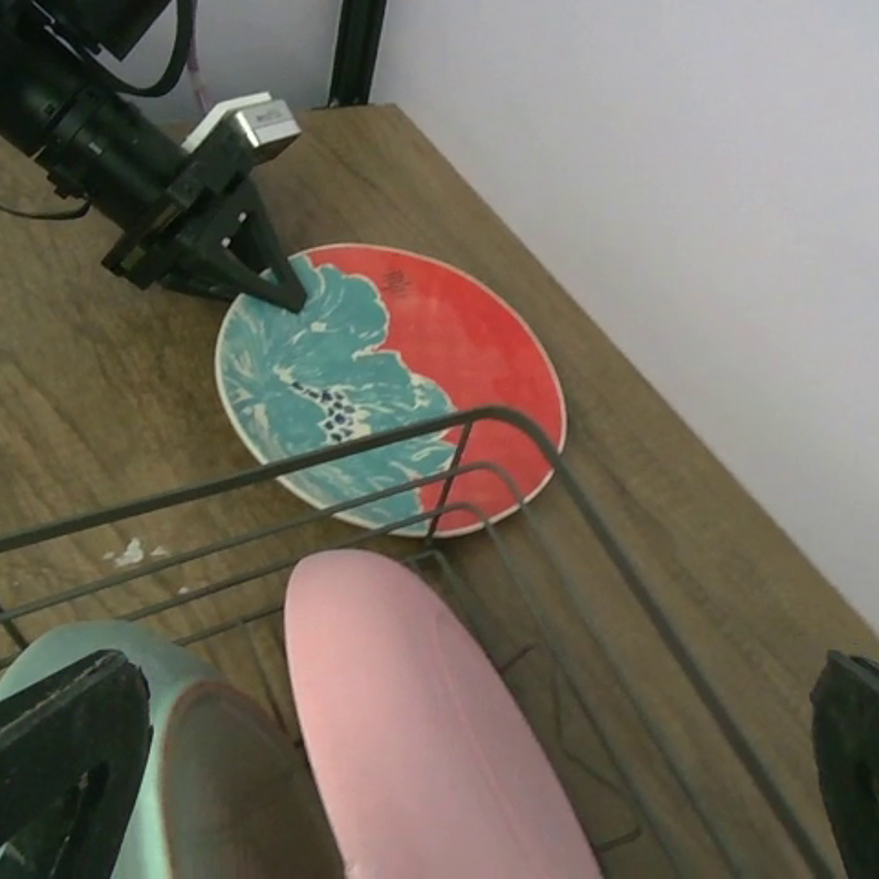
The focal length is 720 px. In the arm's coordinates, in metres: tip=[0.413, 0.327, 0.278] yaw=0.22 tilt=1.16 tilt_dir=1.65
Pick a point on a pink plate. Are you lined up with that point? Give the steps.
Pink plate: at (438, 782)
Spot straight below the gripper: (368, 829)
Error right in the picture ~ 0.016 m
Error up in the picture ~ 0.012 m
Picture right, in the arm's axes = (cos(yaw), sin(yaw)) = (cos(0.22), sin(0.22)) = (0.976, 0.218)
Picture up, in the arm's axes = (-sin(yaw), cos(yaw)) = (-0.218, 0.976)
Move = error right * picture right + error up * picture up = 0.016 * (0.976, 0.218) + 0.012 * (-0.218, 0.976) = (0.013, 0.015) m
Goal = tip + move = (0.413, 0.327) + (0.013, 0.015) = (0.426, 0.342) m
Length of the move = sqrt(0.013**2 + 0.015**2) = 0.01985 m
Lined up (within 0.02 m)? 0.01985 < 0.02, so yes
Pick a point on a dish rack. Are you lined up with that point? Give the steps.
Dish rack: at (535, 608)
Spot straight below the gripper: (368, 829)
Error right in the picture ~ 0.111 m
Error up in the picture ~ 0.151 m
Picture right, in the arm's axes = (cos(yaw), sin(yaw)) = (cos(0.22), sin(0.22)) = (0.976, 0.218)
Picture up, in the arm's axes = (-sin(yaw), cos(yaw)) = (-0.218, 0.976)
Move = error right * picture right + error up * picture up = 0.111 * (0.976, 0.218) + 0.151 * (-0.218, 0.976) = (0.075, 0.172) m
Goal = tip + move = (0.413, 0.327) + (0.075, 0.172) = (0.488, 0.499) m
Length of the move = sqrt(0.075**2 + 0.172**2) = 0.188 m
Lined up (within 0.02 m)? 0.188 >= 0.02, so no
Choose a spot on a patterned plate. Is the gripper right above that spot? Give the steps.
Patterned plate: at (401, 339)
Spot straight below the gripper: (368, 829)
Error right in the picture ~ 0.019 m
Error up in the picture ~ 0.326 m
Picture right, in the arm's axes = (cos(yaw), sin(yaw)) = (cos(0.22), sin(0.22)) = (0.976, 0.218)
Picture up, in the arm's axes = (-sin(yaw), cos(yaw)) = (-0.218, 0.976)
Move = error right * picture right + error up * picture up = 0.019 * (0.976, 0.218) + 0.326 * (-0.218, 0.976) = (-0.053, 0.322) m
Goal = tip + move = (0.413, 0.327) + (-0.053, 0.322) = (0.360, 0.649) m
Length of the move = sqrt((-0.053)**2 + 0.322**2) = 0.326 m
Lined up (within 0.02 m)? 0.326 >= 0.02, so no
